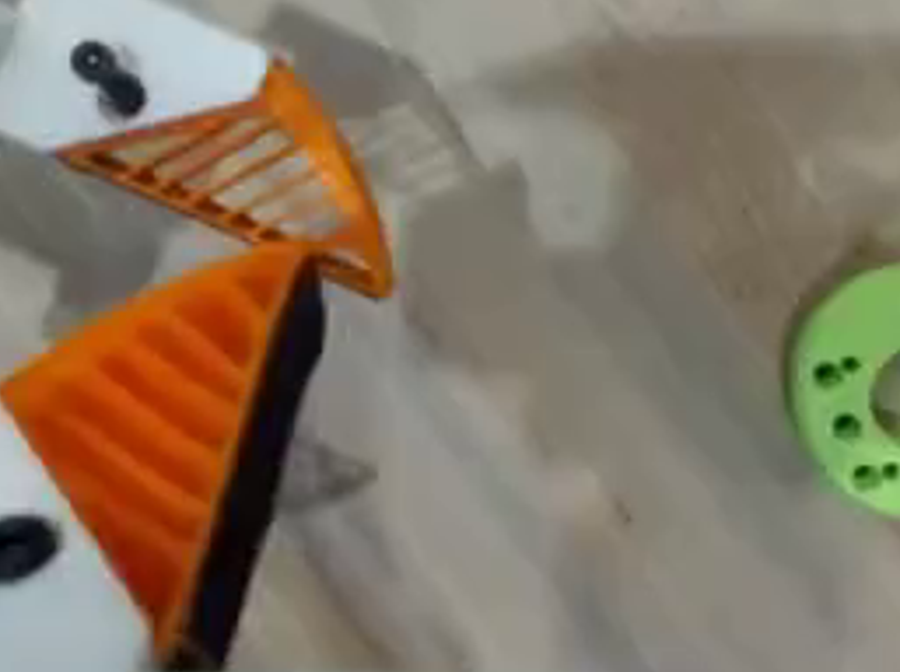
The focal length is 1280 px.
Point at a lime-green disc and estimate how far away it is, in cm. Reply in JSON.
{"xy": [880, 442], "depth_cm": 44.2}
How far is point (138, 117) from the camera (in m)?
0.271
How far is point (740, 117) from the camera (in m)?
0.450
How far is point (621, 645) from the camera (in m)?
0.472
